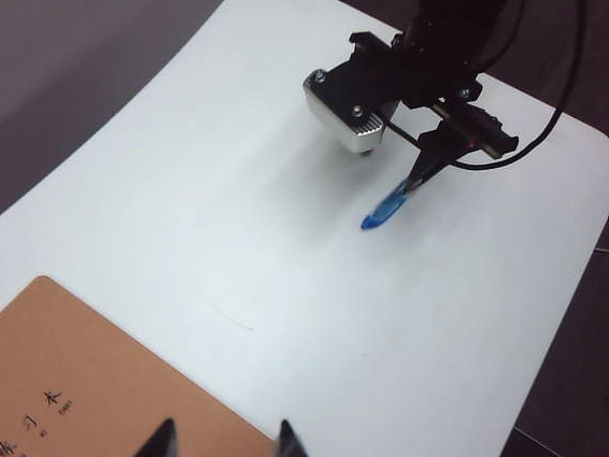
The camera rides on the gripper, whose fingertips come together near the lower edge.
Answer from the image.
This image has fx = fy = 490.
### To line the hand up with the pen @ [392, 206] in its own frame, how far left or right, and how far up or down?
Right by 112mm, down by 105mm

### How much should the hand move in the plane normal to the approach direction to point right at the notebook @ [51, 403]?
Left by 154mm, down by 195mm

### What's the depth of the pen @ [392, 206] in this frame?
Approximately 439mm

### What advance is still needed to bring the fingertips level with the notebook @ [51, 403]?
Approximately 189mm

